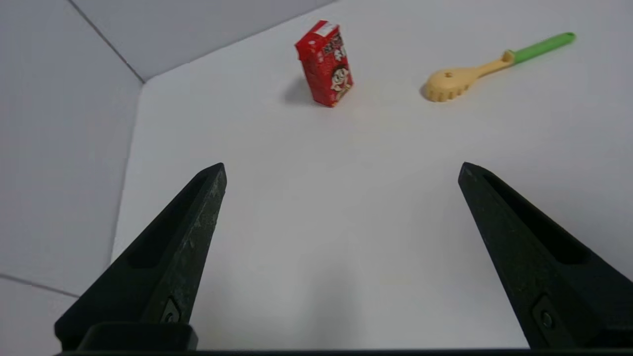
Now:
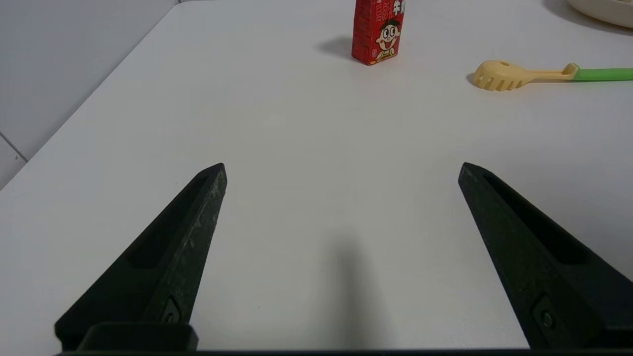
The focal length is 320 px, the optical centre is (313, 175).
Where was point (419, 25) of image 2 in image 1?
[364, 38]
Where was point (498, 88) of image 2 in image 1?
[450, 97]
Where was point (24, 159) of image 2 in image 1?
hidden
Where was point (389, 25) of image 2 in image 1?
[337, 71]
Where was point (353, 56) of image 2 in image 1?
[315, 101]
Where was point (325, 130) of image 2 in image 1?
[315, 197]
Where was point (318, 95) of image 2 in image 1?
[299, 158]
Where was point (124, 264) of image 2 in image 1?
on the gripper
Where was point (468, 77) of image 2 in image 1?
[420, 91]
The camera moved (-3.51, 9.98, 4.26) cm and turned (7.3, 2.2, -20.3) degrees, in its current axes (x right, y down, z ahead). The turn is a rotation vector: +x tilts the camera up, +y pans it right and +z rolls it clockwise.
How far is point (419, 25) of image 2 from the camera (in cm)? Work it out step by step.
In image 1: (364, 38)
Lens distortion: small
With the camera's turn undone = (364, 38) rotated by (-7.3, -2.2, 20.3) degrees = (385, 106)
Disparity in y = 106 - 25 = 81 px
Pixels from centre = 106 - 175 = -69 px
Depth = (focal length * move down - pixels from centre * move ahead) / disparity = (320 * 9.98 - (-69) * 4.26) / 81 = (3193.6 - (-293.94)) / 81 = 3487.54 / 81 = 43.1 cm
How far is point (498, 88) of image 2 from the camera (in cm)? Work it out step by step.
In image 1: (450, 97)
Lens distortion: small
With the camera's turn undone = (450, 97) rotated by (-7.3, -2.2, 20.3) degrees = (445, 187)
Disparity in y = 187 - 88 = 99 px
Pixels from centre = 187 - 175 = 12 px
Depth = (focal length * move down - pixels from centre * move ahead) / disparity = (320 * 9.98 - 12 * 4.26) / 99 = (3193.6 - 51.12) / 99 = 3142.48 / 99 = 31.7 cm
